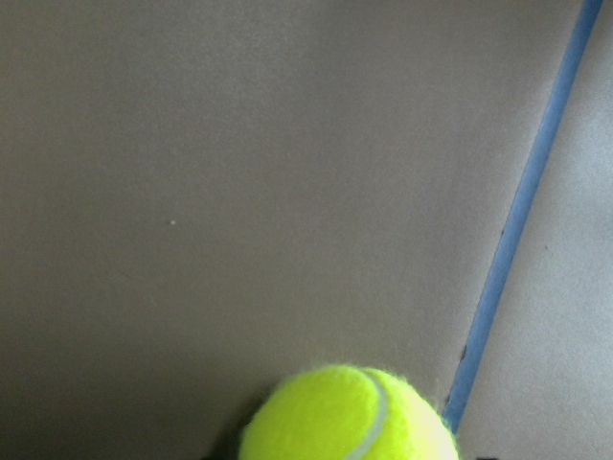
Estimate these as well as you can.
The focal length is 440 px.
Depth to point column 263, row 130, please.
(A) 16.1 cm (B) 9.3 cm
(A)
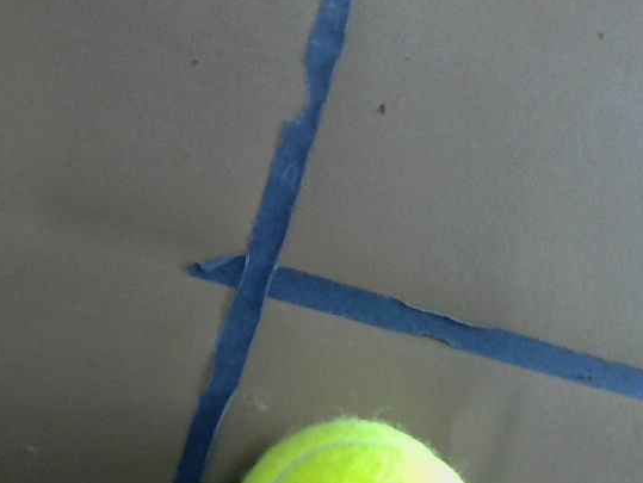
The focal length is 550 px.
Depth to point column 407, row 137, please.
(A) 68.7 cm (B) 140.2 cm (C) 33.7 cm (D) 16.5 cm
(D)
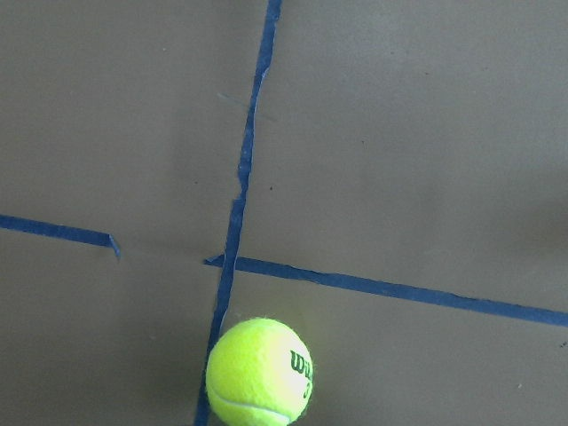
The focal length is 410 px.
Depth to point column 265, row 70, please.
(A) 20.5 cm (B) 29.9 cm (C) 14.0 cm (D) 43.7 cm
(B)
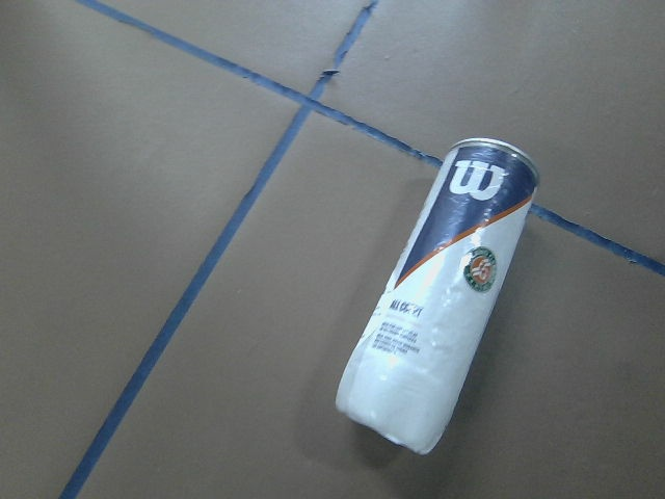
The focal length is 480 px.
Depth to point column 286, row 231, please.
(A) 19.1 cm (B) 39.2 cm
(B)
